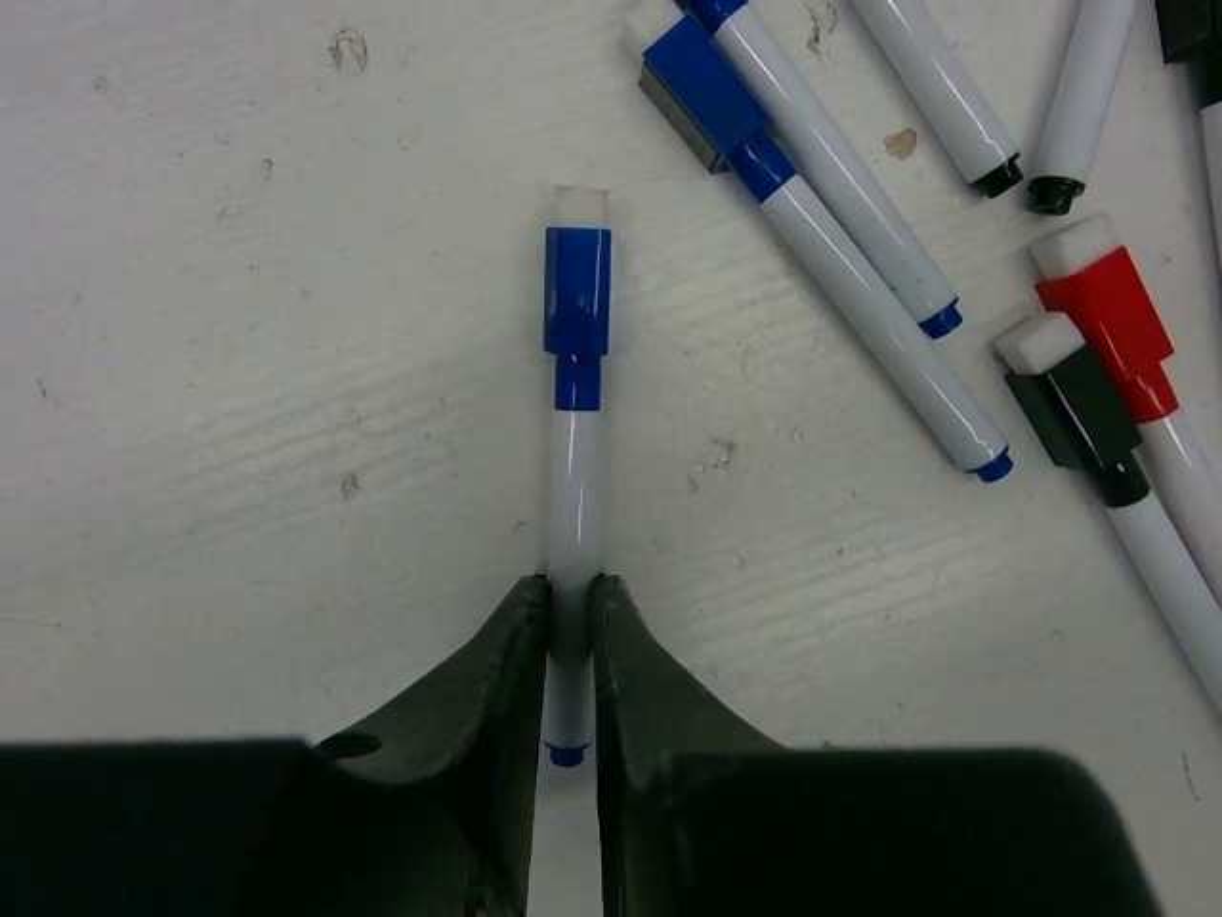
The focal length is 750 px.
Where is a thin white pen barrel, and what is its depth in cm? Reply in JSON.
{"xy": [961, 425], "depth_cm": 14.4}
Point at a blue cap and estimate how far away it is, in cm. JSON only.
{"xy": [948, 319], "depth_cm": 14.2}
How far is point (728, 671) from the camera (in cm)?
15.5
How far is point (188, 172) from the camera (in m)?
0.14
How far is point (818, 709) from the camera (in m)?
0.16
